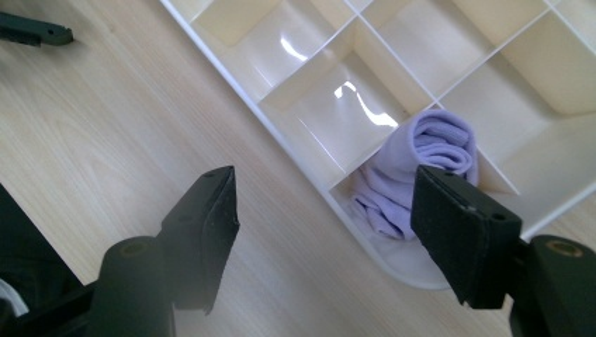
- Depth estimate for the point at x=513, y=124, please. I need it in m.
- 0.179 m
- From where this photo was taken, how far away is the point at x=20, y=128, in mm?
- 233 mm
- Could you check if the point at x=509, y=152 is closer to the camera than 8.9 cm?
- nope
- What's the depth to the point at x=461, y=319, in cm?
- 18.9 cm
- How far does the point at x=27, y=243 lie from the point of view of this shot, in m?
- 0.333 m
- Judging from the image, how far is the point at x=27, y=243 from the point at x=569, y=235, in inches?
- 19.1 in
